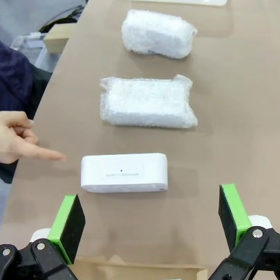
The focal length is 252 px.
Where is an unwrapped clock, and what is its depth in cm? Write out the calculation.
Location: (125, 174)
Endpoints: (80, 175), (167, 171)
Size in the image = sqrt((167 - 80)^2 + (175 - 171)^2) = 87 px
True size ≈ 13.4 cm
Distance = focal length * true size / size in the image = 252 * 13.4 / 87 = 38.8 cm
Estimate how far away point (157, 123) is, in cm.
45.7
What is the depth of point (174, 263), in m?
0.363
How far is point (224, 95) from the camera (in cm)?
49.9
